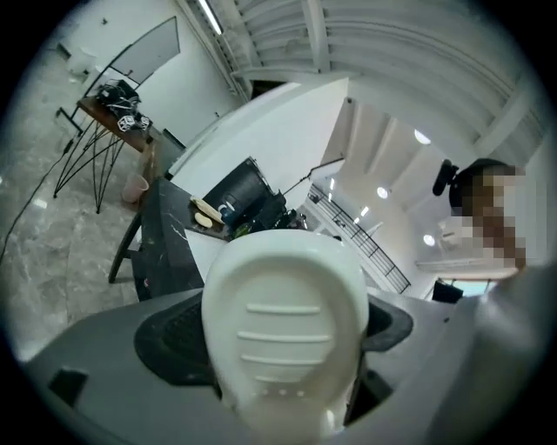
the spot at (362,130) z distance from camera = 4475 millimeters
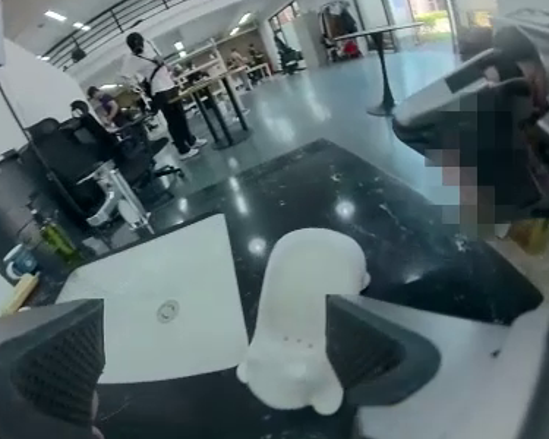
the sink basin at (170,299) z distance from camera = 313 millimeters
